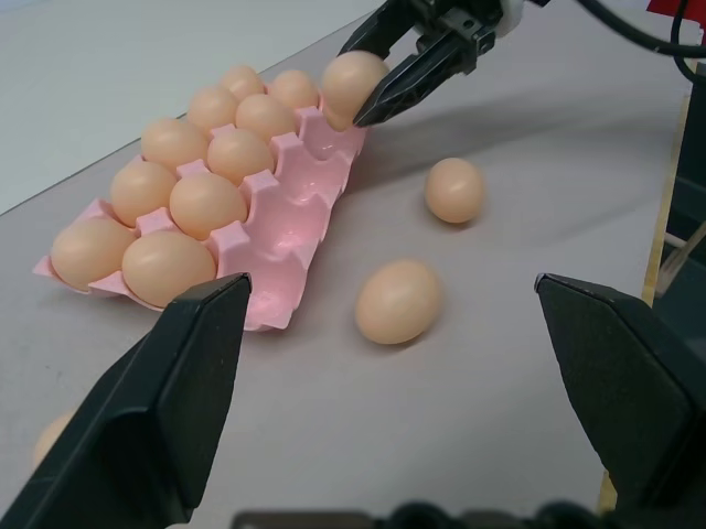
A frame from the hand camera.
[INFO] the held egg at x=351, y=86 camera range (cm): 26.0
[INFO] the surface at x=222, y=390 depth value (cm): 8.1
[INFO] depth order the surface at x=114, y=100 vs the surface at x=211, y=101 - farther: surface at x=114, y=100
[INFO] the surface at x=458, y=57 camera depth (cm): 24.7
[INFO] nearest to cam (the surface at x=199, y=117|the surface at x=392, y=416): surface at x=392, y=416
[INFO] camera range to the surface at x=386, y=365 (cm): 20.7
